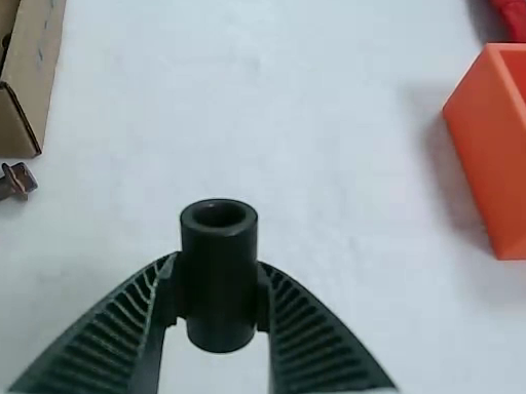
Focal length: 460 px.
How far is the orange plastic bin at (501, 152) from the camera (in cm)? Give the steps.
True span ≈ 11.3 cm
Opposite edges: (498, 43), (498, 259)
Span in the image = 259 - 43 = 216 px
Distance = focal length × true span / span in the image = 460 × 11.3 / 216 = 24.1 cm
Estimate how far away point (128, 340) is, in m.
0.099
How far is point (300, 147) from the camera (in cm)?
26.4
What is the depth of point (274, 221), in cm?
23.9
